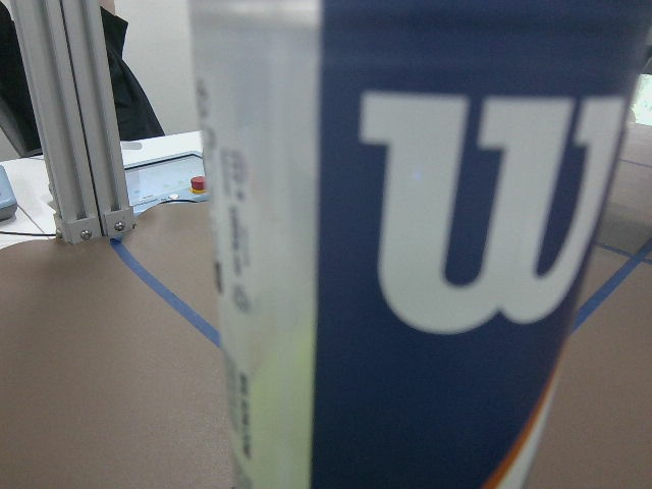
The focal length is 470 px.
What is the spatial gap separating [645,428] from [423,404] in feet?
0.853

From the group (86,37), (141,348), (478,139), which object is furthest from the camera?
(86,37)

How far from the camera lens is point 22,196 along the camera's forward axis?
32.24 inches

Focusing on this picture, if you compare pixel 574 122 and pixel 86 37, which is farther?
pixel 86 37

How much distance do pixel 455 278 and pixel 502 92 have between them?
1.52 inches

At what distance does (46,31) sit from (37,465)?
0.326m

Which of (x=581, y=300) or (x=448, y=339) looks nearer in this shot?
(x=448, y=339)

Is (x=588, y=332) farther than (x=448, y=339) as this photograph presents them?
Yes

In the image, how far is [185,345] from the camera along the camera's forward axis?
338mm

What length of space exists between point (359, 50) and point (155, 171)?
0.854 metres

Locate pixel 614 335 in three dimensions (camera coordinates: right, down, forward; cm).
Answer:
(22.6, 7.0, 36.8)

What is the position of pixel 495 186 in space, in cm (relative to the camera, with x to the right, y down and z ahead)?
(3.5, -1.2, 9.8)

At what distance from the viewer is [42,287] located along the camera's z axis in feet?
1.291

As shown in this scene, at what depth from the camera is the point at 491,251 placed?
0.102m

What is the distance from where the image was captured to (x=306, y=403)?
0.367ft

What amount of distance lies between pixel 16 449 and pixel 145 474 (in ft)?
0.245

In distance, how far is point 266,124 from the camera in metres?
0.128

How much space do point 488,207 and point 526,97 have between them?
0.022 meters

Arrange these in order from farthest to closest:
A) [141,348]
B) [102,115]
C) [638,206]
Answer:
1. [638,206]
2. [102,115]
3. [141,348]

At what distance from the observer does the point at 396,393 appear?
0.105 metres

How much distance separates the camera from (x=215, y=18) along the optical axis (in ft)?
0.469

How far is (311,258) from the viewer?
0.332 feet

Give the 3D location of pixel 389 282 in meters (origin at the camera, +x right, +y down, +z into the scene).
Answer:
(0.014, 0.008, 0.101)
